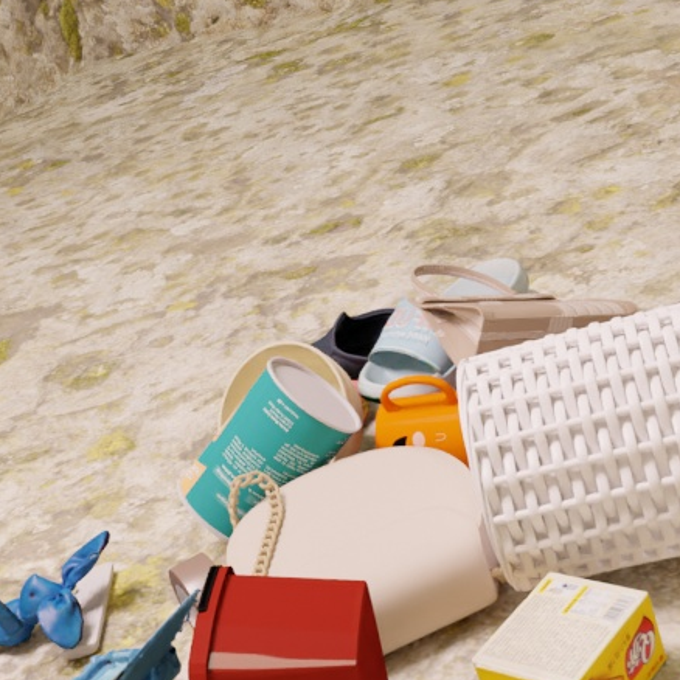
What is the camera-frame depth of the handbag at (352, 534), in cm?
114.5
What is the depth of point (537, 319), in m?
1.28
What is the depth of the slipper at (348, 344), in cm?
152.1
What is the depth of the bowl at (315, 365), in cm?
135.6
